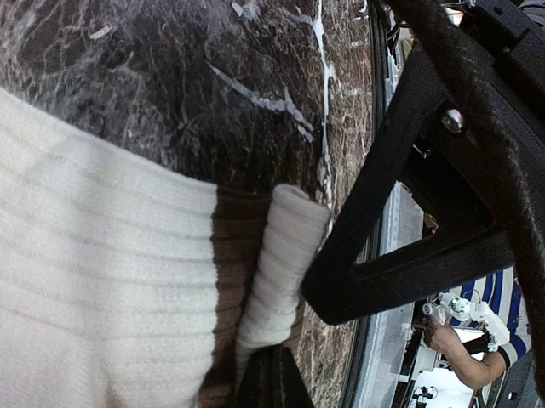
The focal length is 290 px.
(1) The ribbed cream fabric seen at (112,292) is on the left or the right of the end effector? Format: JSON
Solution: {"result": "left"}
